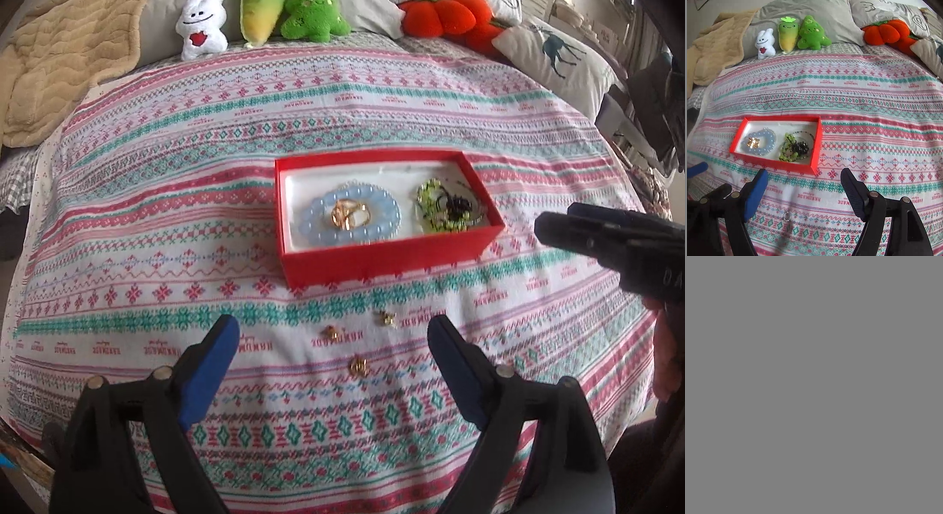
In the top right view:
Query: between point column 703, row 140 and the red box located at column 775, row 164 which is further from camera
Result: Point column 703, row 140.
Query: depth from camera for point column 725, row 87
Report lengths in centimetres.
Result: Approximately 45.5 centimeters.
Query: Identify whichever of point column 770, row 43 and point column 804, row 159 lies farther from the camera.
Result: Point column 770, row 43.
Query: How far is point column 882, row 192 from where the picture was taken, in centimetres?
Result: Approximately 17.2 centimeters.
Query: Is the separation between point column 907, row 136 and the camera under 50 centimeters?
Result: Yes.
